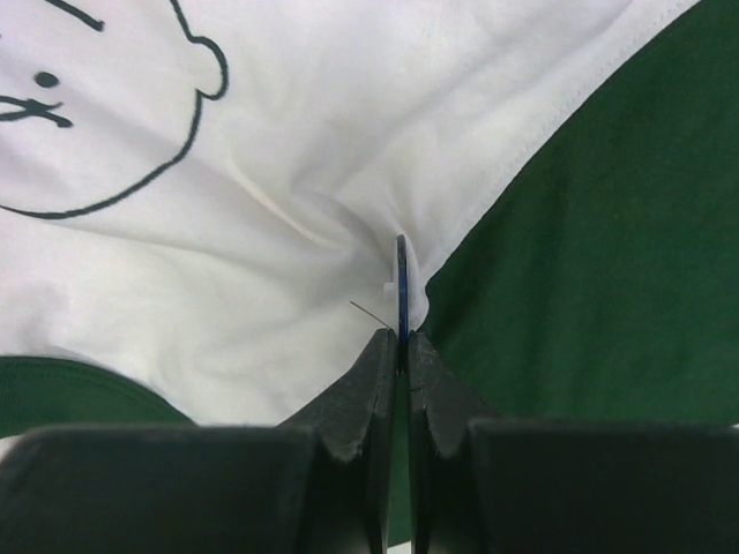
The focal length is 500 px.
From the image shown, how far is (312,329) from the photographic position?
176 millimetres

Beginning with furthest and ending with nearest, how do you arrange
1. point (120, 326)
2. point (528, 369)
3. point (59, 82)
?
point (528, 369) → point (120, 326) → point (59, 82)

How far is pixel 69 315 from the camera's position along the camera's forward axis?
165mm

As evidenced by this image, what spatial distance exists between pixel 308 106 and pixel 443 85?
4.1 cm

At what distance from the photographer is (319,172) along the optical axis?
6.08 inches

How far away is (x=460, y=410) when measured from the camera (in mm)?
82

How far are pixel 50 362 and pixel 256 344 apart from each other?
2.55 inches

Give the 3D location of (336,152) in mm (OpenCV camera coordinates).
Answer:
(-10, -38, 154)

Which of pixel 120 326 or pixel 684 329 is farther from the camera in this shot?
pixel 684 329

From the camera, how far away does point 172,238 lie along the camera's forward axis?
158 millimetres

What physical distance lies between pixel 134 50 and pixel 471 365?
150 mm

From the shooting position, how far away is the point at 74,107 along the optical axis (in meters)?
0.141

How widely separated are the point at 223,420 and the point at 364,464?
16.0cm

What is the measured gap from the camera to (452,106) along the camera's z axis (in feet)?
0.502

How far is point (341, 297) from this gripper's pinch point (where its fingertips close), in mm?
30

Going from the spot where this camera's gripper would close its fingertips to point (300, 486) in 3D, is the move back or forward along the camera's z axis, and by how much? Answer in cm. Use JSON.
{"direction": "back", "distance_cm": 11.7}

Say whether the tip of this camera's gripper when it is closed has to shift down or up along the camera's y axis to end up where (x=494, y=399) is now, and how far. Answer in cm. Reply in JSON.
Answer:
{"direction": "down", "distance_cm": 3.3}

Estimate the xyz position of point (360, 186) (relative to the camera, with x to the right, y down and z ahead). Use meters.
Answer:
(-0.002, -0.028, 0.156)

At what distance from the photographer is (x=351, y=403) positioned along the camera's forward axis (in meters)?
0.086

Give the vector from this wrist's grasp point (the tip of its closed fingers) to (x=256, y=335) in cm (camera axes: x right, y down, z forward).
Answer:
(-4.7, 0.2, 2.7)

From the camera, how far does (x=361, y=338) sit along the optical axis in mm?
178

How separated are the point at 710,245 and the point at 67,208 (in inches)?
8.90

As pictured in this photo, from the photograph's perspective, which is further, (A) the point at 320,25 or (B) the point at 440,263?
(B) the point at 440,263

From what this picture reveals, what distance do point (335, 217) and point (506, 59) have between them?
0.233ft

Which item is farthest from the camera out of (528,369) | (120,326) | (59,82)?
(528,369)

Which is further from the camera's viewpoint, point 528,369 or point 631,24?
point 528,369

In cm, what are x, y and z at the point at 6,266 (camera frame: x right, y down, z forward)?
(-10.7, -0.3, 15.6)
